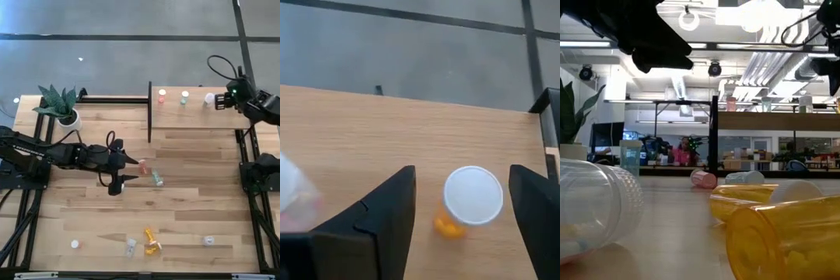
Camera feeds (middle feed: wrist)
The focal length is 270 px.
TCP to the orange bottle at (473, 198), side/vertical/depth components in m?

right 0.00; down 0.01; forward 0.00

